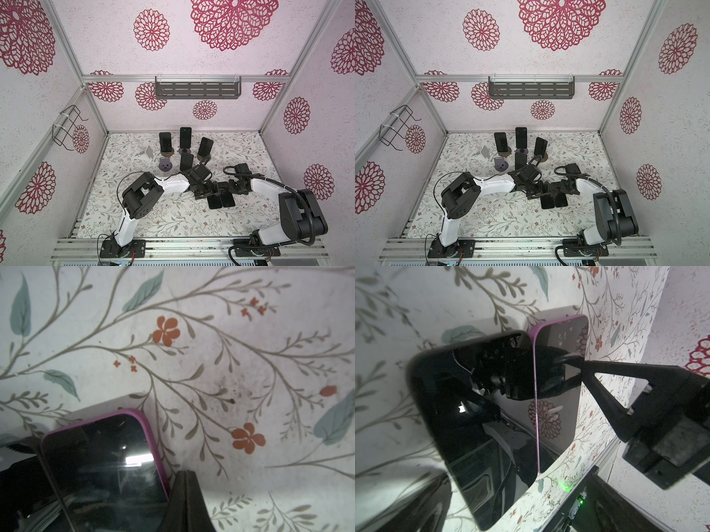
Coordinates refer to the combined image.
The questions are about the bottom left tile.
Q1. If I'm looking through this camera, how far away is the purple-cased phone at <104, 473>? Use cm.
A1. That's 9 cm.

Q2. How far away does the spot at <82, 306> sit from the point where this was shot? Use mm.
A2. About 89 mm from the camera.

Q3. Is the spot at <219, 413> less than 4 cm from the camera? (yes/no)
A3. no

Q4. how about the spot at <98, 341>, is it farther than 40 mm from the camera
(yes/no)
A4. yes

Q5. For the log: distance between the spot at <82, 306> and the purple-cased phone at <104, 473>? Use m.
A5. Close to 0.09 m.

